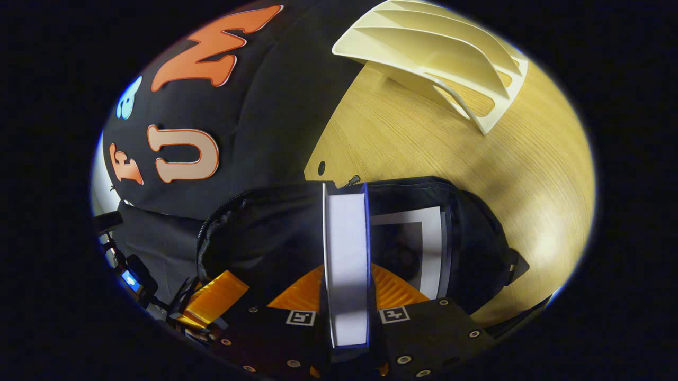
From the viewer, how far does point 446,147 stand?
221mm

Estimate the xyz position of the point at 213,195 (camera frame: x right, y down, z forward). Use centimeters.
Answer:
(-57.8, 0.3, 61.9)

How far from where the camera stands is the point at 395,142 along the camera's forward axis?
0.32 meters

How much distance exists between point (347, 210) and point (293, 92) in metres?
0.49

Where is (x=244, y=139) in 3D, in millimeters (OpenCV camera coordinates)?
(-324, -214, 488)

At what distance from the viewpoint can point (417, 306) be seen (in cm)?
6.4

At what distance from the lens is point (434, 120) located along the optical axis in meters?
0.24

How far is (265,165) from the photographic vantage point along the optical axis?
2.083ft

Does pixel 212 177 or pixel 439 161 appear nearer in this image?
pixel 439 161

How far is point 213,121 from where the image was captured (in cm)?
36.5

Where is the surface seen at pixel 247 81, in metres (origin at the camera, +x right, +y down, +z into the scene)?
(-0.255, -0.356, 0.314)

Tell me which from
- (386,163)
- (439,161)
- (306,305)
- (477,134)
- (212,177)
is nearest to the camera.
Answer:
(306,305)

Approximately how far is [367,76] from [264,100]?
1.061 ft

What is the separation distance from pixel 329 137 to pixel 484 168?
505 millimetres

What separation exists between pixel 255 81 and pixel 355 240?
20.11 inches

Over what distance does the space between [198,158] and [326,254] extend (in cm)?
62.3

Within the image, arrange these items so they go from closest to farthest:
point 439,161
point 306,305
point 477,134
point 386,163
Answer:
point 306,305
point 477,134
point 439,161
point 386,163

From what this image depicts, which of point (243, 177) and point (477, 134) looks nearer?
point (477, 134)

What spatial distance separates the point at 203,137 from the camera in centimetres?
38.4

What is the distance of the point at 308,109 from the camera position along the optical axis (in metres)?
0.50

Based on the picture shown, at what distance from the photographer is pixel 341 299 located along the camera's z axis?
11.1 centimetres

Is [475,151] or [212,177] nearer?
[475,151]

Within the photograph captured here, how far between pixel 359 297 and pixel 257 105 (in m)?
0.56
